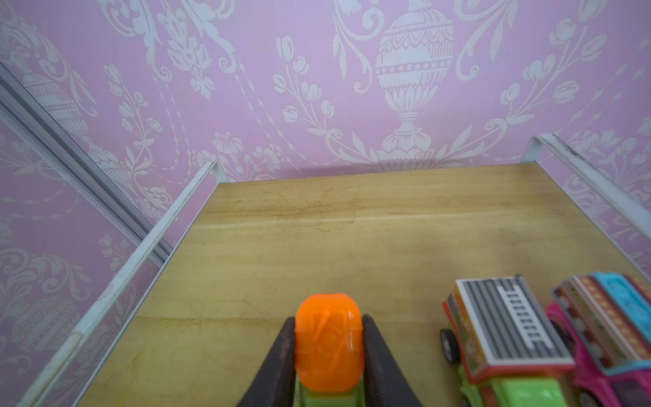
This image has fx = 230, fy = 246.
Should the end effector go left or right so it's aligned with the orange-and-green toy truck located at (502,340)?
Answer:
Right
